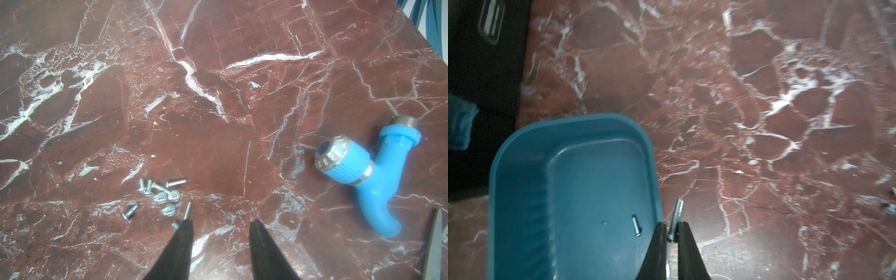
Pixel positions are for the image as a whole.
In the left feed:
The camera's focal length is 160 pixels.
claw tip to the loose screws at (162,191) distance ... 0.109 meters
